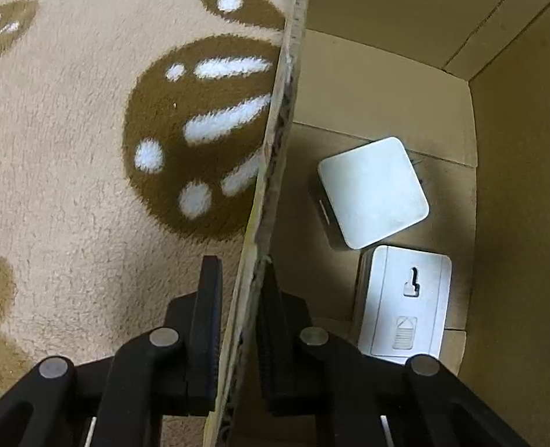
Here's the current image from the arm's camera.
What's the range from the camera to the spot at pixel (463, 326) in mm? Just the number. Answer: 180
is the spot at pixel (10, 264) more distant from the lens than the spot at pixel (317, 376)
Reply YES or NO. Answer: YES.
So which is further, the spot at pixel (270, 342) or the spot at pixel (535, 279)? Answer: spot at pixel (535, 279)
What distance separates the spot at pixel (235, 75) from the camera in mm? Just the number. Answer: 189
